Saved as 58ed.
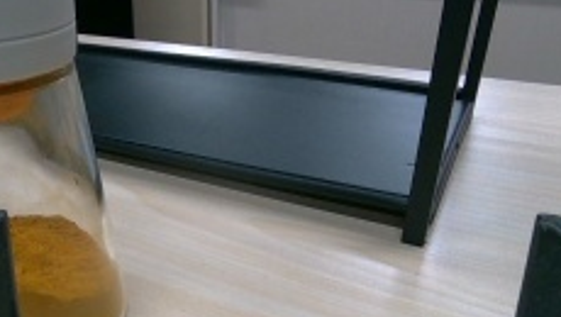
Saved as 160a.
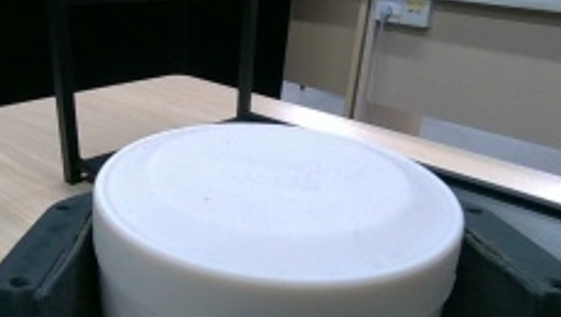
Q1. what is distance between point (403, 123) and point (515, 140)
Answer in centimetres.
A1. Close to 44.9 cm.

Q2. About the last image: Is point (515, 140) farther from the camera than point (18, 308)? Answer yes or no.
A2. yes

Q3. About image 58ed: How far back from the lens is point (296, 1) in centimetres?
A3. It's about 162.4 cm away.

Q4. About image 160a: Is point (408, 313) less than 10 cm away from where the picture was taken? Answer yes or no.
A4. yes

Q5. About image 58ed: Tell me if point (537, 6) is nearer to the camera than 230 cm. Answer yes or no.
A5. yes

